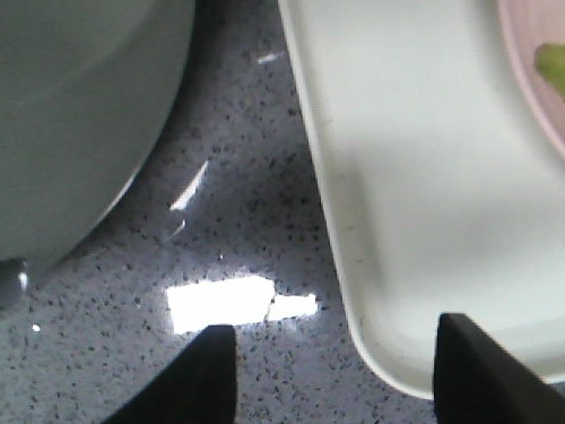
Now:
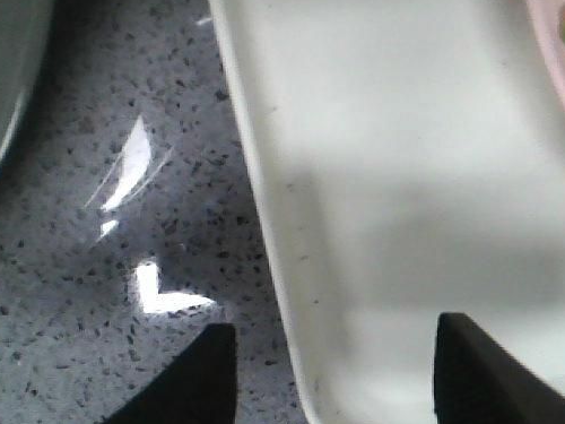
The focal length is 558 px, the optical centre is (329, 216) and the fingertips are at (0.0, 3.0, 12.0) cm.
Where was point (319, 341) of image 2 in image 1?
[363, 290]
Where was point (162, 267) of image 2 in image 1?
[245, 235]
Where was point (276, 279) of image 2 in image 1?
[332, 242]
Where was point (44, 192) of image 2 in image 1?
[163, 180]
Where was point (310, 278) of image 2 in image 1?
[355, 244]
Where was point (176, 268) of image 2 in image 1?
[256, 236]
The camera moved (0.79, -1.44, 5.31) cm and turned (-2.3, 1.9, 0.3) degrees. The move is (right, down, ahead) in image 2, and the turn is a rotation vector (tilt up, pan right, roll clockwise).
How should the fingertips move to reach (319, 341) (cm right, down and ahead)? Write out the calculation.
In image 1: (363, 290)
Lens distortion: small
With the camera's turn undone = (363, 290) rotated by (2.3, -1.9, -0.3) degrees = (345, 267)
Shift in y = 267 - 341 = -74 px
Pixels from centre = 267 - 216 = 51 px
Depth = (focal length · move down - pixels from centre · move ahead) / shift = (558 · (-1.44) - 51 · 5.31) / (-74) = (-803.52 - 270.81) / (-74) = -1074.33 / (-74) = 14.5 cm
Right of the camera = (x - centre x) · depth / focal length = (319 - 329) · 14.5 / 558 = -0.3 cm
Down from the camera = (y - centre y) · depth / focal length = (341 - 216) · 14.5 / 558 = 3.2 cm
Offset = (right, down, depth) - fingertips = (-0.3, 3.2, 14.5) - (0.0, 3.0, 12.0) = (-0.3, 0.2, 2.5) cm
Between the fingers? no
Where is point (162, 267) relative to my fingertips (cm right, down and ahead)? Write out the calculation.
In image 1: (245, 235)
Lens distortion: small
With the camera's turn undone = (245, 235) rotated by (2.3, -1.9, -0.3) degrees = (226, 213)
Shift in x = 226 - 162 = 64 px
Pixels from centre = 226 - 329 = -103 px
Depth = (focal length · move right - pixels from centre · move ahead) / shift = (558 · 0.79 - (-103) · 5.31) / 64 = (440.82 - (-546.93)) / 64 = 987.75 / 64 = 15.4 cm
Right of the camera = (x - centre x) · depth / focal length = (162 - 329) · 15.4 / 558 = -4.6 cm
Down from the camera = (y - centre y) · depth / focal length = (267 - 216) · 15.4 / 558 = 1.4 cm
Offset = (right, down, depth) - fingertips = (-4.6, 1.4, 15.4) - (0.0, 3.0, 12.0) = (-4.6, -1.6, 3.4) cm
Between the fingers? no
